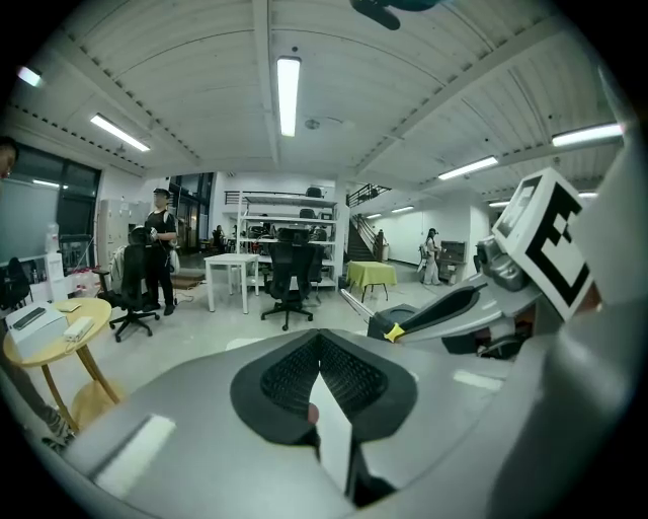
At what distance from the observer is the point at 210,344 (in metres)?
1.22

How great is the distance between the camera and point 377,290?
10.714 feet

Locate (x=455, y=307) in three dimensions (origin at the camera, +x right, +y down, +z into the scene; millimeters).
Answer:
(138, 52, 121)

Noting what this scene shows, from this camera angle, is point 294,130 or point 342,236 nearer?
point 294,130

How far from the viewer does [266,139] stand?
2327 mm

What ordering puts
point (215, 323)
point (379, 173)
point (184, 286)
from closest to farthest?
point (215, 323) → point (184, 286) → point (379, 173)

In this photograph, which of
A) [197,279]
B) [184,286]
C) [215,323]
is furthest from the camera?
[197,279]

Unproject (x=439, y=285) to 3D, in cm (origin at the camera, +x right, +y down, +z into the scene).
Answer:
(341.1, 81.0, 364.7)

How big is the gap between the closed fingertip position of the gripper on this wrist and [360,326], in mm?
1973

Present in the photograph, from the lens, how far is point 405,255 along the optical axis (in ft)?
18.02

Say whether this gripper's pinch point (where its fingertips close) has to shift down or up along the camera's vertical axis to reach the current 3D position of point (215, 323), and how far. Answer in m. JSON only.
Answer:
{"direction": "down", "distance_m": 0.773}

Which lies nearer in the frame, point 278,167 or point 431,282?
point 278,167

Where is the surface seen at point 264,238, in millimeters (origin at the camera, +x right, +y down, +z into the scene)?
(-1031, -341, 2759)

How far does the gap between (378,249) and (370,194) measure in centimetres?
224.8

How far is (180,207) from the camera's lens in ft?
13.65

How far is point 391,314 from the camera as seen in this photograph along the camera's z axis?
353 millimetres

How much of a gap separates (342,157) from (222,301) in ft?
12.00

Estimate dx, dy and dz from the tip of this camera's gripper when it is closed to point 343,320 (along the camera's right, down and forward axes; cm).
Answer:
(31.8, 81.8, 186.3)

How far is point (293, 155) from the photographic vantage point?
2.95m

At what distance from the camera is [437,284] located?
12.288 ft

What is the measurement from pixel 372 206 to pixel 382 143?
3408mm

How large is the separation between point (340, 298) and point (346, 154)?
2.94 metres

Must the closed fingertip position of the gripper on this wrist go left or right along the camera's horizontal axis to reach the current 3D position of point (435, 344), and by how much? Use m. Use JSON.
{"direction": "right", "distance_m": 0.086}

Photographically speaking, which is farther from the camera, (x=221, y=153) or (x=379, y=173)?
(x=379, y=173)

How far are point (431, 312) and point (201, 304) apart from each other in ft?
9.13

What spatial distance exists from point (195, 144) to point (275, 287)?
3243 mm

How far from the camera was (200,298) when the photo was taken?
86.11 inches
